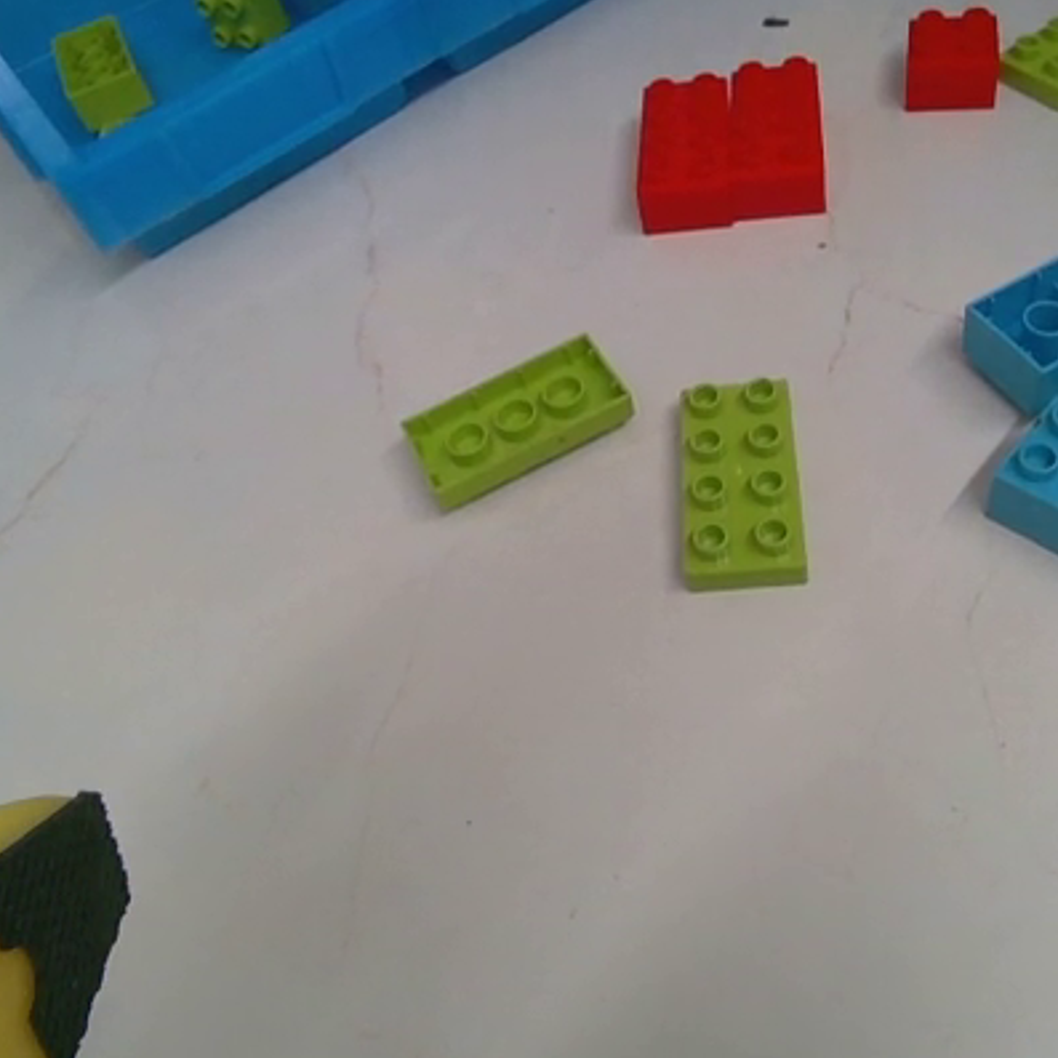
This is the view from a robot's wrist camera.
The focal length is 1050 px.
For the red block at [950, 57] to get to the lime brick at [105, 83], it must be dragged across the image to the left.
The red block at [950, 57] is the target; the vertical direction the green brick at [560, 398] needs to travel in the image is up.
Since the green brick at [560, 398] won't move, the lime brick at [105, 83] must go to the right in the image to meet it.
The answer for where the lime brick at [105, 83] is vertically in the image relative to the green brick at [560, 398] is up.
